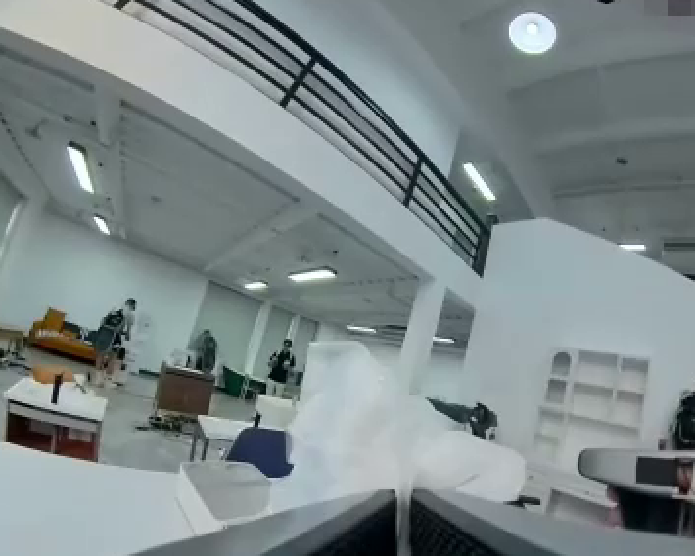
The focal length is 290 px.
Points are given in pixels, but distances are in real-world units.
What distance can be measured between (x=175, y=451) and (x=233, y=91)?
3.458 m

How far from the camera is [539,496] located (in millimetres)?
1601

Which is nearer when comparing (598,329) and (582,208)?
(598,329)

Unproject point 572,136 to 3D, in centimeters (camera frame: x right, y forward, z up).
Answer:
(369.0, 412.3, 264.1)

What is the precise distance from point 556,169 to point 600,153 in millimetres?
928

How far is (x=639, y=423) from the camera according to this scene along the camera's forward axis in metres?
1.605

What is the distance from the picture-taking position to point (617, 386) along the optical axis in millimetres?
1880

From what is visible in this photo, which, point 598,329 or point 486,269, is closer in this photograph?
point 598,329

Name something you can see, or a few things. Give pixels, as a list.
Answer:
- tissue (370,419)

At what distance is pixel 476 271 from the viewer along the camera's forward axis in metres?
3.925

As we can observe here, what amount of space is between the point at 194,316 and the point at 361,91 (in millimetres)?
5480

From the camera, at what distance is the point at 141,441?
2.716m

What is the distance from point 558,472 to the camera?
167.2cm

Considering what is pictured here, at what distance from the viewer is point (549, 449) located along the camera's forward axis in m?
2.079

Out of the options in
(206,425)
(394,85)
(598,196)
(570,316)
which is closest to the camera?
(206,425)

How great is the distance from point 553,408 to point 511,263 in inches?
75.04

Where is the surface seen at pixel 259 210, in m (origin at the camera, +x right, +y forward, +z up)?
(-1.011, 3.445, 0.788)

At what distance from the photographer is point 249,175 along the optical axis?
2.776 m
